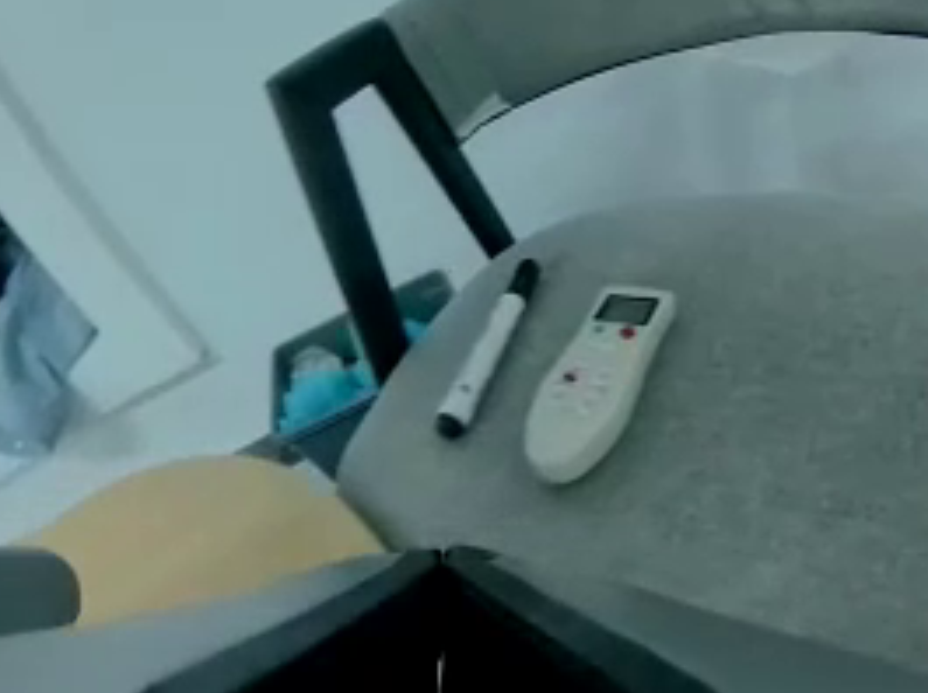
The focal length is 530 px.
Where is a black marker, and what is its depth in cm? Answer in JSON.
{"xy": [481, 351], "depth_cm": 30.4}
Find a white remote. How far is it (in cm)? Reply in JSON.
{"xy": [597, 372], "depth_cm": 25.0}
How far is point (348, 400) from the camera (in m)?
0.585
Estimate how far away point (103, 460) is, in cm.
77.8
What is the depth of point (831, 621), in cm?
14.5
